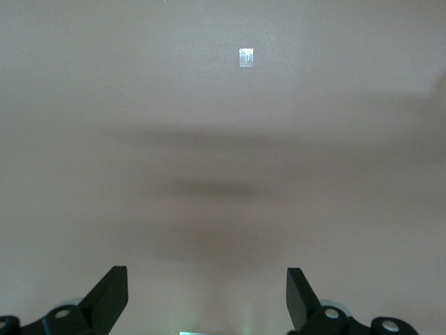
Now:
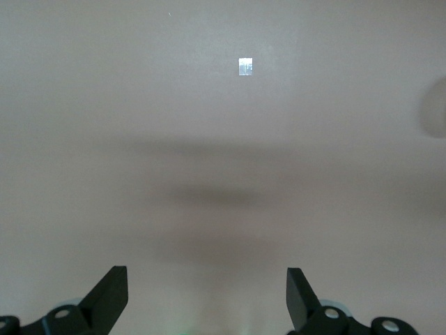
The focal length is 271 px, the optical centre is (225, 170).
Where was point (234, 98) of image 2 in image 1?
[235, 91]
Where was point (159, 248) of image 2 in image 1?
[159, 246]
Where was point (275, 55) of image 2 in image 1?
[277, 45]
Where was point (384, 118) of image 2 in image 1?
[391, 110]
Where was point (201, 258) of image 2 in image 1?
[202, 255]
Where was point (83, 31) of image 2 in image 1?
[74, 22]
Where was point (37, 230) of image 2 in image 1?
[34, 230]
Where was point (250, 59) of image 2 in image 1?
[251, 50]
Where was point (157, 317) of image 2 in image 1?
[159, 315]
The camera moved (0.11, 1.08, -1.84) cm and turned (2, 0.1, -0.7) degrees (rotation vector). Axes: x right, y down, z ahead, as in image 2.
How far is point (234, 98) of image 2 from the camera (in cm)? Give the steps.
Match in image 1: (235, 91)
Lens distortion: small
Corrected for the turn = (235, 91) rotated by (-2, -0.1, 0.7) degrees = (235, 101)
Parallax in y = 101 - 98 = 3 px, too small to triangulate
Depth ~ 51.1 cm
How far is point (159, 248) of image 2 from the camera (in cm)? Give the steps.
Match in image 1: (159, 246)
Lens distortion: small
Corrected for the turn = (159, 246) rotated by (-2, -0.1, 0.7) degrees = (157, 256)
Parallax in y = 256 - 248 = 8 px, too small to triangulate
Depth ~ 60.2 cm
